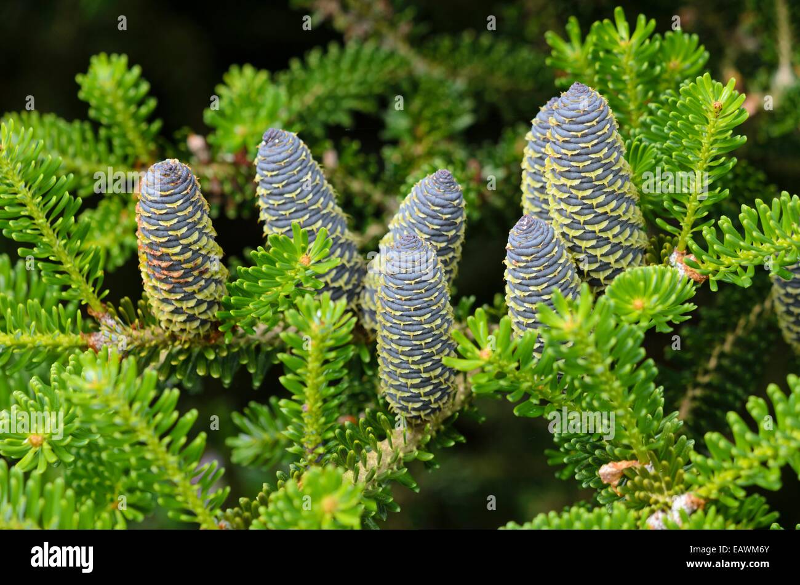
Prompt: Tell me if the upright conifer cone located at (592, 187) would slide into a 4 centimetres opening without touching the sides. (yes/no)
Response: yes

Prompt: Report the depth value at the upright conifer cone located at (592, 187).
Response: 34 centimetres

